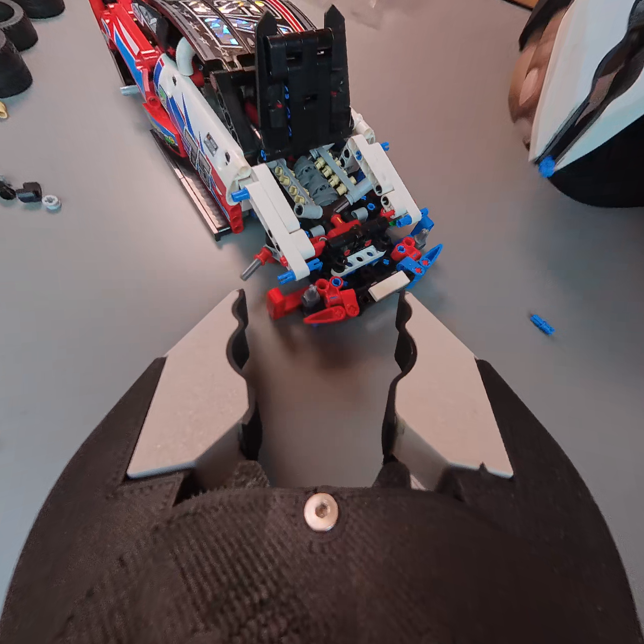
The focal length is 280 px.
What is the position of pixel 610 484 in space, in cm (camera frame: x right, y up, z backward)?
(16.2, -9.1, -15.9)

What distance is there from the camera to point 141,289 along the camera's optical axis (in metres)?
0.158

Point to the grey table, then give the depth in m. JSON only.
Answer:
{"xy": [96, 290], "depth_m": 0.153}

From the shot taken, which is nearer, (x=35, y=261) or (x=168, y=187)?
(x=35, y=261)

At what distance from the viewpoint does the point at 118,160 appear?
0.187 m

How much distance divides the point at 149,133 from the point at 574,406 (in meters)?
0.335

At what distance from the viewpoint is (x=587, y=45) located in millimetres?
121

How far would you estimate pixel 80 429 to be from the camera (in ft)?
0.422

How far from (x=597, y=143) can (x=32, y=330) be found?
28.6cm

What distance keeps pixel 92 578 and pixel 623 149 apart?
43.6 centimetres

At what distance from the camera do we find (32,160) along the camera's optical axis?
0.176 metres

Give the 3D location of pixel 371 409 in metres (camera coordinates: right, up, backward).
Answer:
(0.027, -0.047, -0.154)

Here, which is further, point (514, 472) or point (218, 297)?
point (218, 297)

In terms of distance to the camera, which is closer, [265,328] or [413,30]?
[265,328]

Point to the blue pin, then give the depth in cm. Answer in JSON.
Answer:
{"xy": [546, 166], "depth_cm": 13.4}

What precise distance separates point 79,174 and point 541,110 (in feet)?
0.861

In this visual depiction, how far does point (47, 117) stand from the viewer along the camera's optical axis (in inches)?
7.49

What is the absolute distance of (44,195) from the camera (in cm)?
16.8

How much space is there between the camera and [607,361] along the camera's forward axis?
191 millimetres
